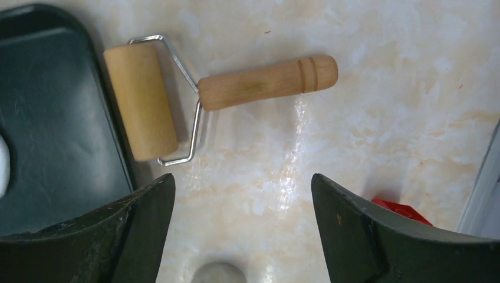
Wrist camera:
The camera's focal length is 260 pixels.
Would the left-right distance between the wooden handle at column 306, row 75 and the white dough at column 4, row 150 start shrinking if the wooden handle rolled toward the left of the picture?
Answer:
yes
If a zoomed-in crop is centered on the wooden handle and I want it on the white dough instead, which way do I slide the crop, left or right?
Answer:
left
